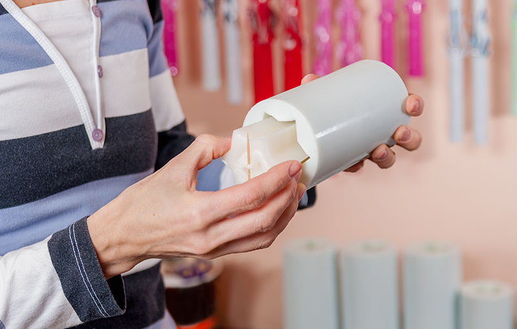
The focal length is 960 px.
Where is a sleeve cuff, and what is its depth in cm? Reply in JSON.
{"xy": [84, 274], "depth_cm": 70.9}
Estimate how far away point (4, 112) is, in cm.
76.3
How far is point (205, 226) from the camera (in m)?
0.668
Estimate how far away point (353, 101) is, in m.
0.791
